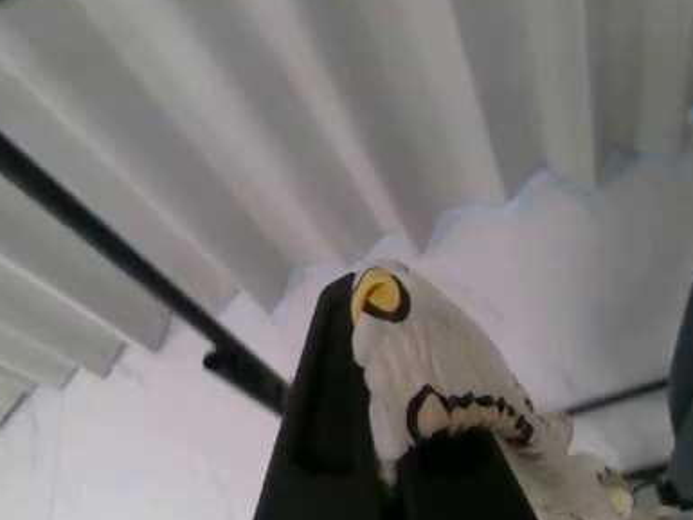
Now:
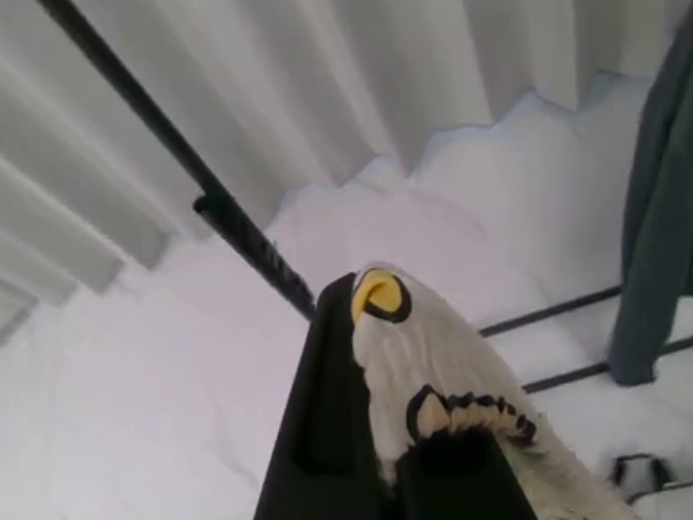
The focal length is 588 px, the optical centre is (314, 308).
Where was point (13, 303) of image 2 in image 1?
[13, 389]
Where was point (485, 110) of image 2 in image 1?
[497, 187]
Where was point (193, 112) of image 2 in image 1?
[197, 202]
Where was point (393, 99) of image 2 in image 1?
[403, 183]
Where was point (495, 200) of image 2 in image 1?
[513, 284]
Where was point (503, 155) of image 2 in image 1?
[518, 235]
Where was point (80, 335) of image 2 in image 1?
[82, 422]
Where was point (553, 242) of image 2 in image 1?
[577, 330]
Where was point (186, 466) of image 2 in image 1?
out of view
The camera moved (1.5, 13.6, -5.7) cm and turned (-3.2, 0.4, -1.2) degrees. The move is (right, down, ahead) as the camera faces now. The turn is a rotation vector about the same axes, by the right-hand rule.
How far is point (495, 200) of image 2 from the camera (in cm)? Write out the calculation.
In image 1: (513, 284)
Lens distortion: small
With the camera's turn undone = (513, 284) rotated by (3.2, -0.4, 1.2) degrees = (510, 255)
Shift in y = 255 - 200 = 55 px
Pixels from centre = 255 - 308 = -53 px
Depth = (focal length * move down - pixels from centre * move ahead) / shift = (588 * 13.6 - (-53) * (-5.7)) / 55 = (7996.8 - 302.1) / 55 = 7694.7 / 55 = 139.9 cm
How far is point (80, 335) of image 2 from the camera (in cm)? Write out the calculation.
In image 1: (82, 422)
Lens distortion: small
With the camera's turn undone = (82, 422) rotated by (3.2, -0.4, 1.2) degrees = (77, 384)
Shift in y = 384 - 335 = 49 px
Pixels from centre = 384 - 308 = 76 px
Depth = (focal length * move down - pixels from centre * move ahead) / shift = (588 * 13.6 - 76 * (-5.7)) / 49 = (7996.8 - (-433.2)) / 49 = 8430 / 49 = 172.0 cm
